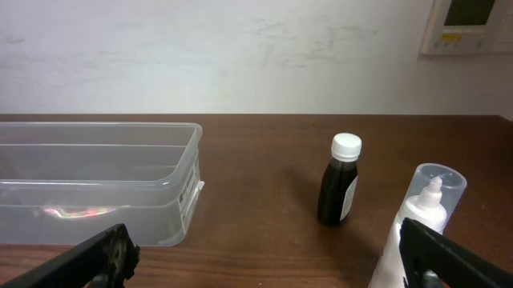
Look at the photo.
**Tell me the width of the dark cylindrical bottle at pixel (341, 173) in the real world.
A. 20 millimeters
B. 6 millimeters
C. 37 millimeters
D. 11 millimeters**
C. 37 millimeters

